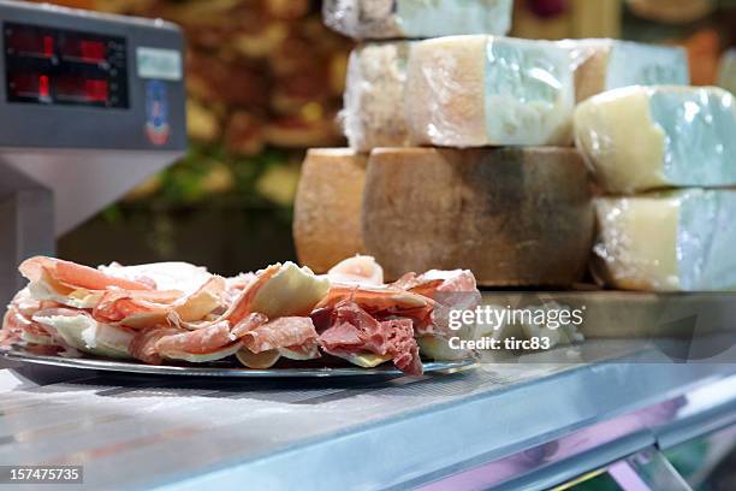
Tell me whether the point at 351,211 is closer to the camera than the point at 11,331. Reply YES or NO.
NO

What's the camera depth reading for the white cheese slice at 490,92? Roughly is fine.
1.6 metres

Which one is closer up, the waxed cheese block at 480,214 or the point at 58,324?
the point at 58,324

